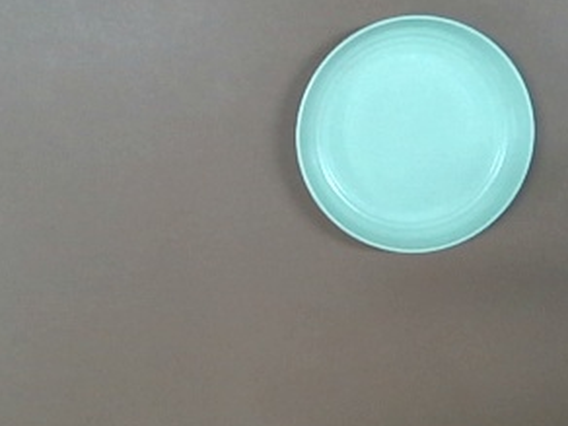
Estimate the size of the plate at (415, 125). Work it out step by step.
Actual size ≈ 20.0 cm
Edges: (296, 134), (533, 134)
Apparent size = 533 − 296 = 237 px
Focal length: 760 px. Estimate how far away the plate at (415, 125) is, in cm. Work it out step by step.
Distance from the camera = focal length × actual size / apparent size = 760 × 20.0 / 237 = 64.1 cm
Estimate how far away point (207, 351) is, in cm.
69.5
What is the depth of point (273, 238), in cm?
67.5
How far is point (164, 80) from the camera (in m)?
0.651
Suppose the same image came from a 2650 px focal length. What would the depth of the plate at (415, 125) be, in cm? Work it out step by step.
Distance from the camera = focal length × actual size / apparent size = 2650 × 20.0 / 237 = 223.6 cm
